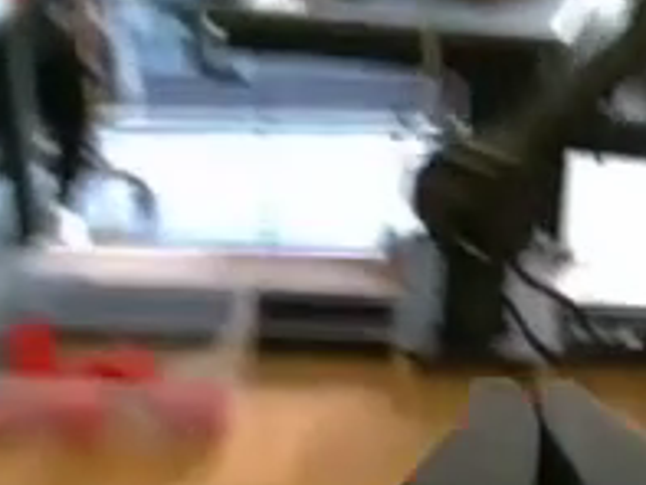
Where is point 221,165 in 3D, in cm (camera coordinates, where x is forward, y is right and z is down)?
(304.2, -27.9, -21.7)

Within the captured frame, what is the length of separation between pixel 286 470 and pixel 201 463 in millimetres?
56

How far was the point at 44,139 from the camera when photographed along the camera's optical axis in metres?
2.669

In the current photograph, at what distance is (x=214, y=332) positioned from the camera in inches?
33.58

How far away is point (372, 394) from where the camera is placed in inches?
30.83

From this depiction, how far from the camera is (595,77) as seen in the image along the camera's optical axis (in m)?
0.793

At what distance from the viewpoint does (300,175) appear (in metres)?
2.973

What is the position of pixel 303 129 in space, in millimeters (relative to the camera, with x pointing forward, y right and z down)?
(3312, -53, -350)

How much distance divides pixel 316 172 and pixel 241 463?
7.615ft

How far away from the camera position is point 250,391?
2.570ft

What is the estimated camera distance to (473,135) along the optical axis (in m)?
0.786

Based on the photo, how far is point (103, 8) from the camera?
9.138ft

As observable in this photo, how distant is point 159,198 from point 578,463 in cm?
277.8

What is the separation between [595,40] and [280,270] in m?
0.333

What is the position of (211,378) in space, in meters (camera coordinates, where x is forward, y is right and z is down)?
(0.765, -0.077, 0.096)

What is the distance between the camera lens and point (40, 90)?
8.692ft
